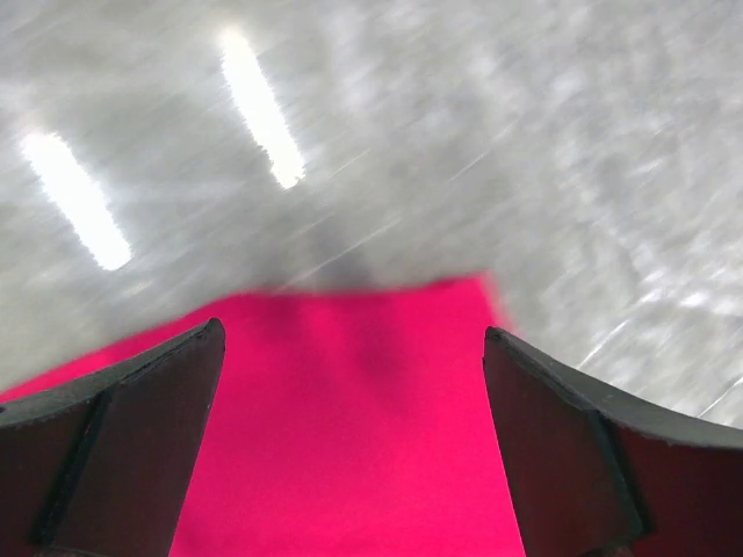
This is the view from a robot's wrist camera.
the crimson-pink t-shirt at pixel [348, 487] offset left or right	Left 0.8 centimeters
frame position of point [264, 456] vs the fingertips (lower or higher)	Lower
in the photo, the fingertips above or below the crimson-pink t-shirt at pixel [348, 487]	Above
